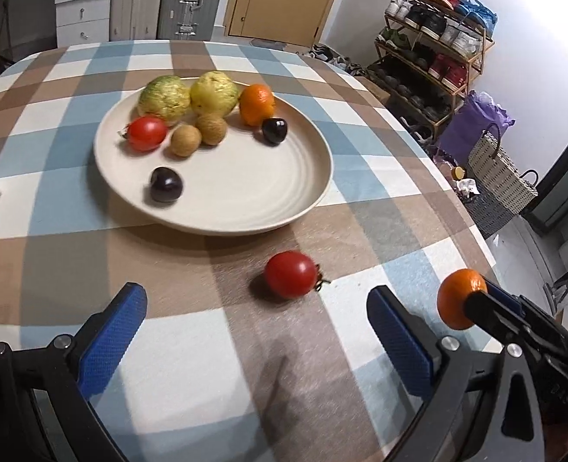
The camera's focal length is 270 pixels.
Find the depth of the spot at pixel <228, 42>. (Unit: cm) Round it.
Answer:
160
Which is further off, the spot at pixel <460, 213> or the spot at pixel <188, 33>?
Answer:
spot at pixel <188, 33>
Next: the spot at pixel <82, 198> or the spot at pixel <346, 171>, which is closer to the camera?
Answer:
spot at pixel <82, 198>
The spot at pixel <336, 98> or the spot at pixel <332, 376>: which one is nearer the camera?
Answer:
spot at pixel <332, 376>
